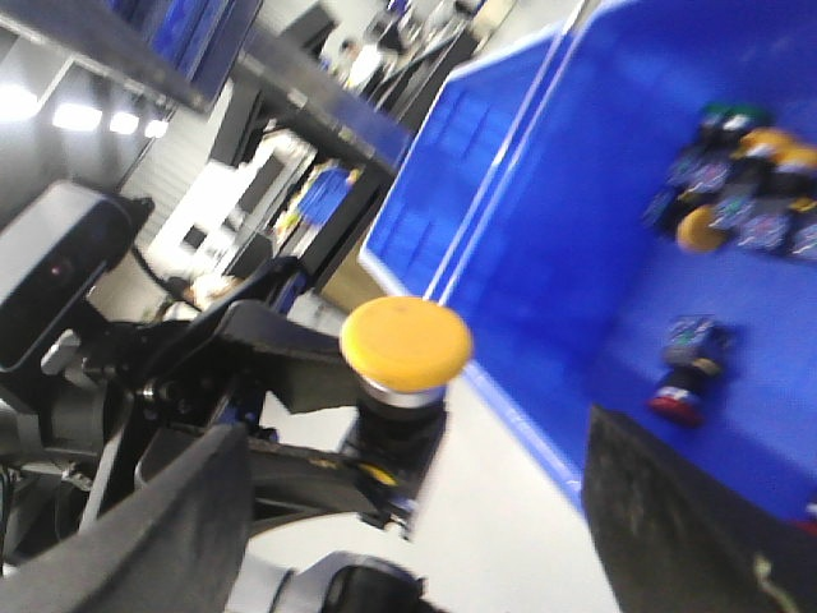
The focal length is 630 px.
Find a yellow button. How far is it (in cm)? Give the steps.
Pixel: (406, 344)
Edges: (341, 344), (471, 344)
Size in pixels = 471 - 341 = 130 px
True size: about 3.8 cm
Distance from the camera = focal length * true size / size in pixels = 630 * 3.8 / 130 = 18.4 cm
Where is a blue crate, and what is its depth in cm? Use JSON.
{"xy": [568, 293], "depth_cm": 57.9}
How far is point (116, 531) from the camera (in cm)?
7.9
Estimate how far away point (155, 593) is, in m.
0.077
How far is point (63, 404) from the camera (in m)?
0.231
